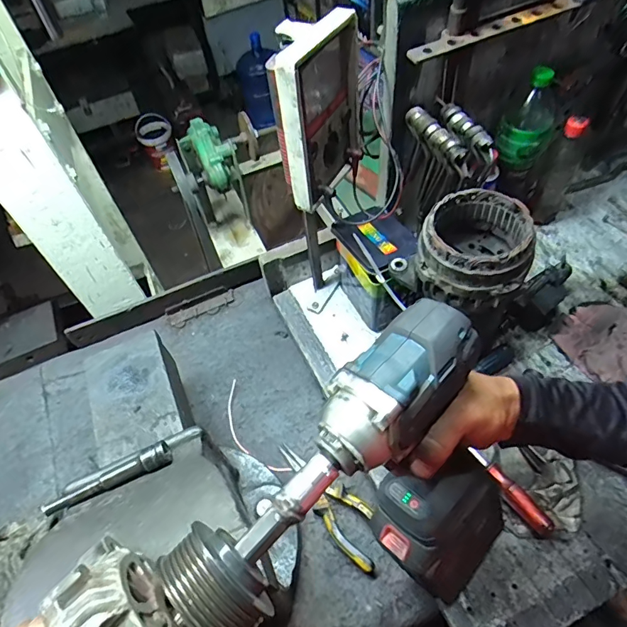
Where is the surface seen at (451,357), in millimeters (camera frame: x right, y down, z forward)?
(89, 28, 290)

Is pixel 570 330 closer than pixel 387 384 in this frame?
No

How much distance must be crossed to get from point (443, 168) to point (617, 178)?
0.513m

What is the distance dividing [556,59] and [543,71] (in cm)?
10.2

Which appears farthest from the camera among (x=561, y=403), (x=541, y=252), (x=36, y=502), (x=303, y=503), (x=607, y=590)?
(x=541, y=252)

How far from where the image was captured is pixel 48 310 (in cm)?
106.2

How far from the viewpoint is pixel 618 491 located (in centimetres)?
54.5

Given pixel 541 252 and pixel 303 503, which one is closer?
pixel 303 503

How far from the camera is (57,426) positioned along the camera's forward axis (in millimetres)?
716

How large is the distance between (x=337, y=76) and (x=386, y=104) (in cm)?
13.5

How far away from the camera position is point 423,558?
1.266 ft

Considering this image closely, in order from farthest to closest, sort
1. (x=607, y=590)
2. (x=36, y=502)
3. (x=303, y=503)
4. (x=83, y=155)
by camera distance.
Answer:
(x=83, y=155) > (x=36, y=502) > (x=607, y=590) > (x=303, y=503)

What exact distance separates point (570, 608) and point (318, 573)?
0.925 ft

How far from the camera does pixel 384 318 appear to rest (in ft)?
2.383

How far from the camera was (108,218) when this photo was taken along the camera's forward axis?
109.6cm

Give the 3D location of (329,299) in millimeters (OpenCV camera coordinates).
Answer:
(28, -24, 771)

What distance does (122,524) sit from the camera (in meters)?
0.368

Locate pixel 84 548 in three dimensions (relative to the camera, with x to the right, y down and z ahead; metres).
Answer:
(-0.185, 0.189, 0.361)

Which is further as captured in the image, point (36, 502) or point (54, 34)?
point (54, 34)

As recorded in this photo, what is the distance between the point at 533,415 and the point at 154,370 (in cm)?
43.8

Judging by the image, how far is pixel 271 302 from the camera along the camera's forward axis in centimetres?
83.5

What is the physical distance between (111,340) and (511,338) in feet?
2.236

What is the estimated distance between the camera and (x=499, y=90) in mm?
680
